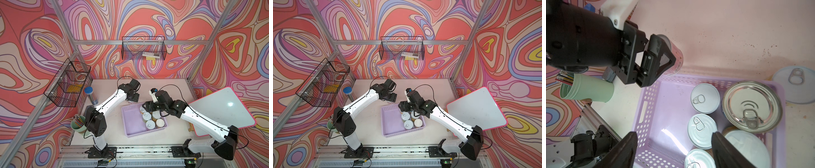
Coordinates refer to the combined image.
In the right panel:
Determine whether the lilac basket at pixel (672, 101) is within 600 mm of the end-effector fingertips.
yes
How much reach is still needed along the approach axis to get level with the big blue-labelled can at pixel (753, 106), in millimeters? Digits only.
74
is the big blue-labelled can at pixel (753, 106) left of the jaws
no
